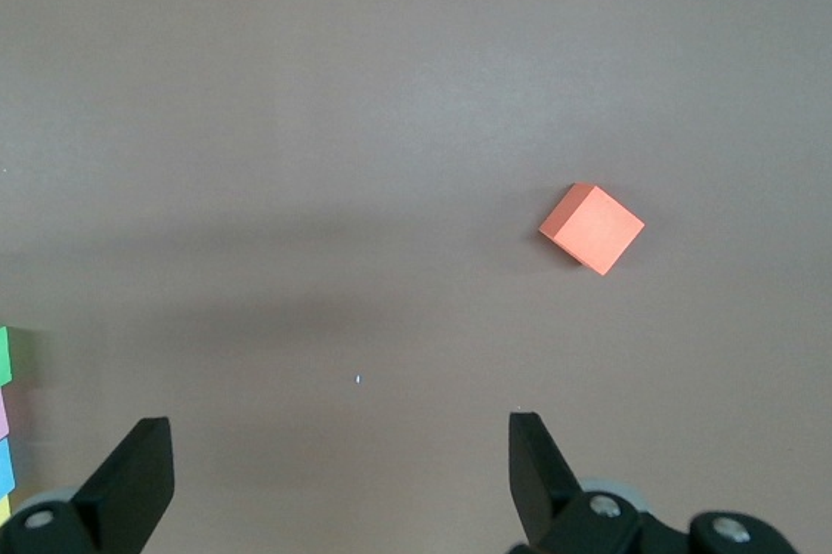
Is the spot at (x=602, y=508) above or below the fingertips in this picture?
below
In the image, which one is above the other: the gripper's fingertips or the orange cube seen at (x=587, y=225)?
the orange cube seen at (x=587, y=225)
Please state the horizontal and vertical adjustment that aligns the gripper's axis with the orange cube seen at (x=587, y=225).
right: 0.207 m, up: 0.009 m
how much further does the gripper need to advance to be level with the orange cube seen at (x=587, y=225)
0.365 m
